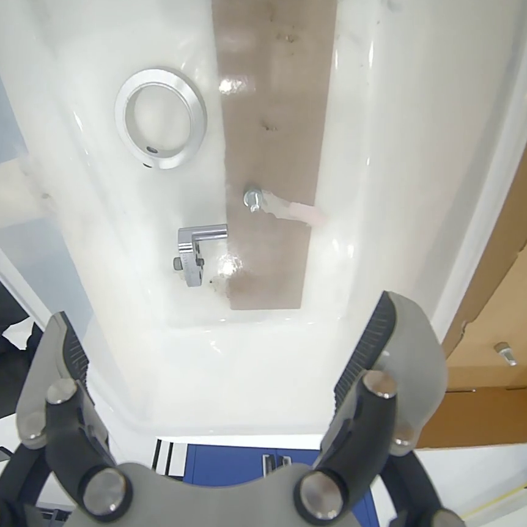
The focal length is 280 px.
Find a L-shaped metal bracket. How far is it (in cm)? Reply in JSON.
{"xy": [193, 252], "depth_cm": 21.1}
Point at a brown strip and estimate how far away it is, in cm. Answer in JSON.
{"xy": [272, 107], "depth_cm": 15.8}
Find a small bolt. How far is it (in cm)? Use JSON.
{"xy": [253, 197], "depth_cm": 19.2}
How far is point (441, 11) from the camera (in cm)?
13.1
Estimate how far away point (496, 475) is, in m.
2.30
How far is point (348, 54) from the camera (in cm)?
14.3
